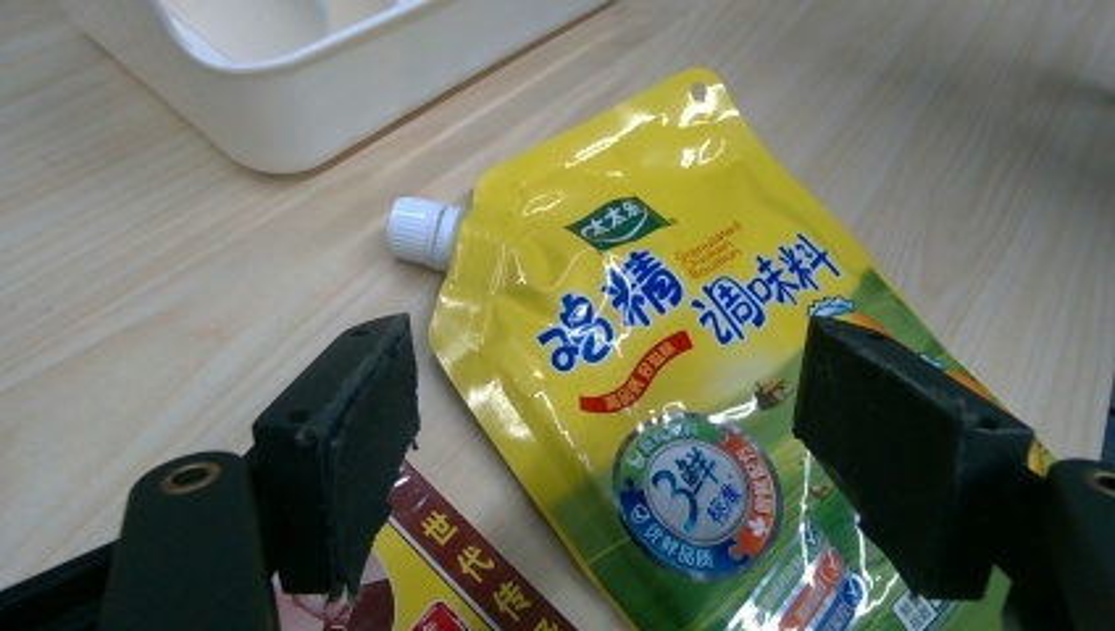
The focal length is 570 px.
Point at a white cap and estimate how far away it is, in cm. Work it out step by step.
Pixel: (424, 222)
Edges: (414, 261), (430, 200)
Size in the image = sqrt((430 - 414)^2 + (261 - 200)^2) = 63 px
Real size: about 2.0 cm
Depth = focal length * real size / size in the image = 570 * 2.0 / 63 = 18.1 cm
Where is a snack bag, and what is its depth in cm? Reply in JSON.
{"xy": [653, 256], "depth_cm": 18.0}
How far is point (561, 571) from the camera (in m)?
0.148
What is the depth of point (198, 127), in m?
0.189
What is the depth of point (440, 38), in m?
0.198
